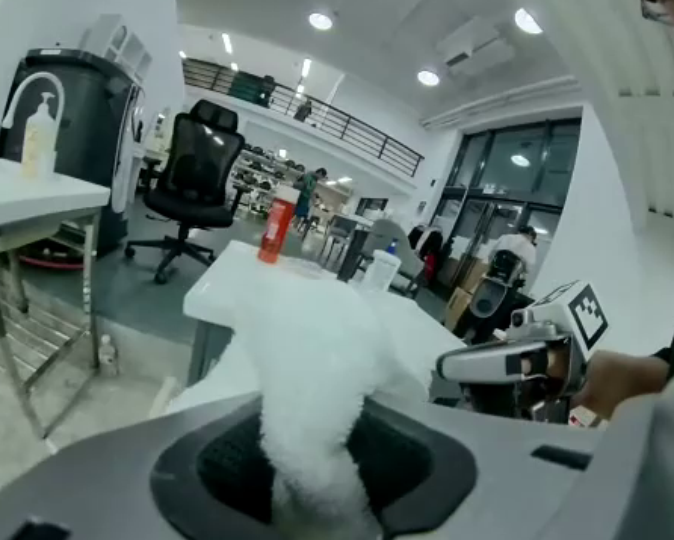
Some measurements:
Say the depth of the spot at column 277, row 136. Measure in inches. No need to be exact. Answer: 221 in, roughly.
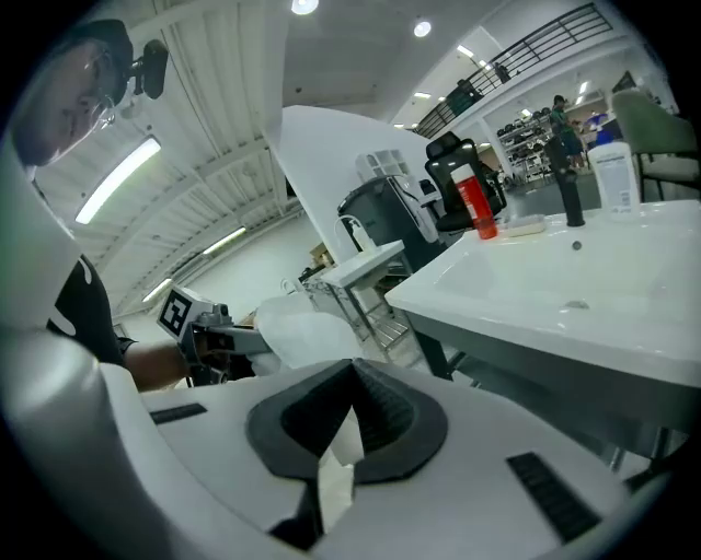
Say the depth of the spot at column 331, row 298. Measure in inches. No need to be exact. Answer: 73 in, roughly.
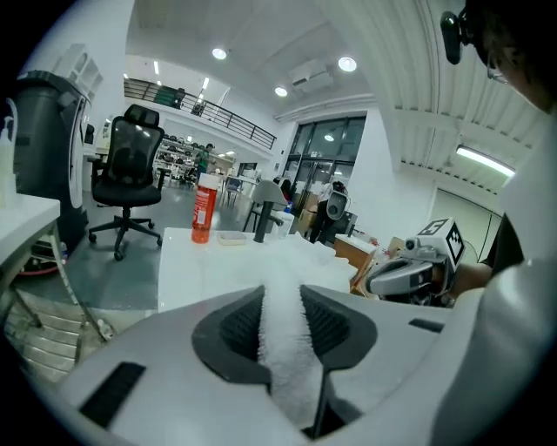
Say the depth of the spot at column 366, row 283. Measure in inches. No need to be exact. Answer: 6 in, roughly.
